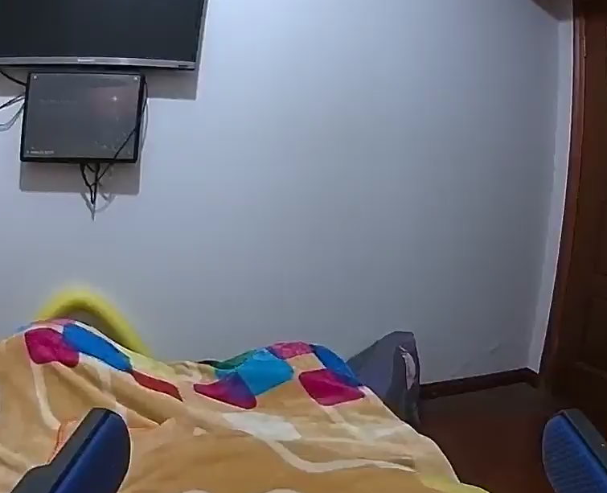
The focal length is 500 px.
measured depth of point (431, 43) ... 6.1 ft
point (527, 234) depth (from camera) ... 7.1 ft
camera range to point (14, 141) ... 4.6 ft
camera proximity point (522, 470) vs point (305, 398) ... Point (305, 398)
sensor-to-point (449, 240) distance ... 6.6 ft
